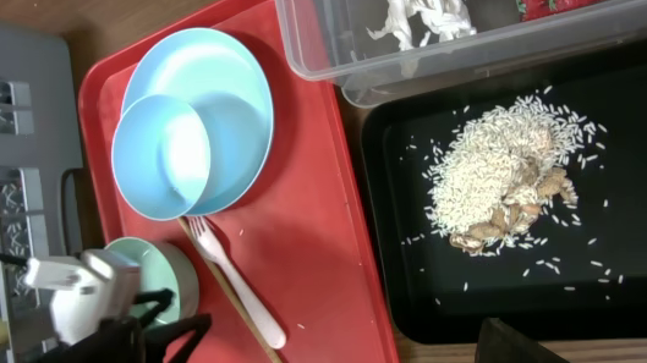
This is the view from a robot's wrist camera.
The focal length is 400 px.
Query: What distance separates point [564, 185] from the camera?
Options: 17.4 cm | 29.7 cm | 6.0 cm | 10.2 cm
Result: 29.7 cm
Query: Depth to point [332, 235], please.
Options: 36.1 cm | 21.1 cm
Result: 36.1 cm
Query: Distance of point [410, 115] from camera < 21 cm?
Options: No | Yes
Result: No
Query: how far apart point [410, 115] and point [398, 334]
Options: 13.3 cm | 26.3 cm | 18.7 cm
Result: 18.7 cm
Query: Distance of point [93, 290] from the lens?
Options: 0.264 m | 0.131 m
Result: 0.264 m
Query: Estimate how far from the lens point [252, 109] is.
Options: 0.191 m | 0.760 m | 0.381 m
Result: 0.381 m
